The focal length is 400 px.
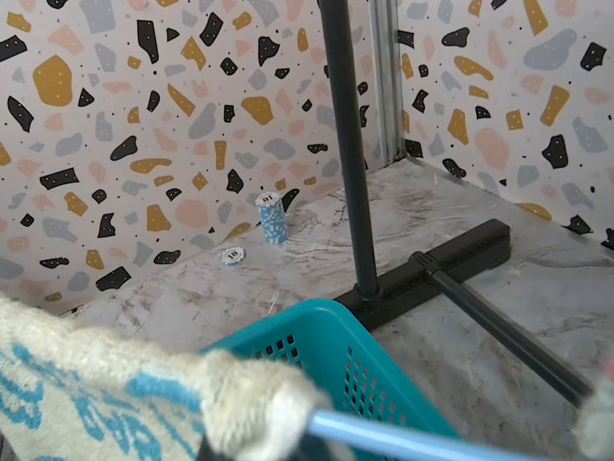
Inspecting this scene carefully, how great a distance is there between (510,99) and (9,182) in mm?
725

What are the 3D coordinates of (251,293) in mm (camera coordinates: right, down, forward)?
(-82, 80, 559)

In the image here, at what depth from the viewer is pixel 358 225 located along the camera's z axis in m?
0.42

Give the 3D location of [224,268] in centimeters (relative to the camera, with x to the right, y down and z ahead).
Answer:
(-13.1, 5.2, 61.0)

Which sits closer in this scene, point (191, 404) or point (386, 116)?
point (191, 404)

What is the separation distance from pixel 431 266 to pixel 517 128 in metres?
0.24

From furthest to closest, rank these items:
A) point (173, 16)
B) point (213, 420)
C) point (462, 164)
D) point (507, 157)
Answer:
point (462, 164) > point (507, 157) > point (173, 16) > point (213, 420)

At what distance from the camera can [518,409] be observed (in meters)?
0.40

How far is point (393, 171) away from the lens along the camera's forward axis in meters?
0.75

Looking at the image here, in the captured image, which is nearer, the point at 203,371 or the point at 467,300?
the point at 203,371

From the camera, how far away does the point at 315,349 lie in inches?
15.18

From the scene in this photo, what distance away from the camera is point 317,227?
2.161 feet

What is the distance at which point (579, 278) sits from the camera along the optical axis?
0.51m

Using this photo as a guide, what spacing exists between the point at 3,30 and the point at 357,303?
22.12 inches

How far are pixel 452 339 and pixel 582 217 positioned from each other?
0.25 m

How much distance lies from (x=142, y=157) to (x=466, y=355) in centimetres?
50.9

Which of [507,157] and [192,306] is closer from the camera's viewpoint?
[192,306]

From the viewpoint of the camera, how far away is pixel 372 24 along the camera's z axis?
2.288ft

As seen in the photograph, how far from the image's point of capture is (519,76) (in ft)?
1.85

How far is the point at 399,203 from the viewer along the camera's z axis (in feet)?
2.22

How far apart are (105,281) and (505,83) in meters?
0.68

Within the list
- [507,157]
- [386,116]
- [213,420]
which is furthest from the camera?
[386,116]

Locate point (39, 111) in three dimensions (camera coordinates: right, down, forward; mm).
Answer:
(-392, -162, 514)
